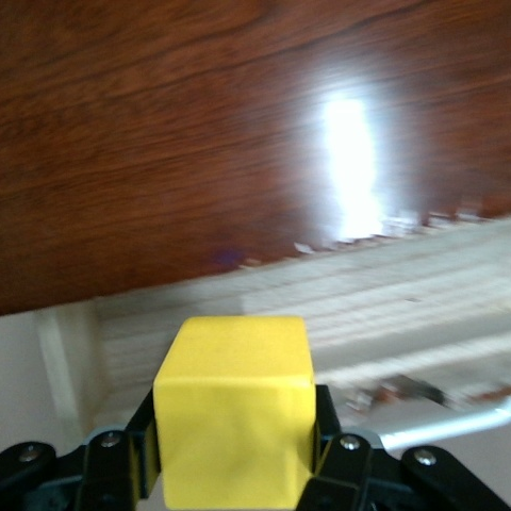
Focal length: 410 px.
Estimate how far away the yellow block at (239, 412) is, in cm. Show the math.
Physical size ≈ 4.9 cm
Edge pixels: (155, 412), (314, 412)
Size in the image = 314 − 155 = 159 px
Depth = focal length × physical size / size in the image = 410 × 4.9 / 159 = 12.6 cm
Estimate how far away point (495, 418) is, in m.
0.233
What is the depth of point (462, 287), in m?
0.258
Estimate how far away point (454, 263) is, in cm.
25.7
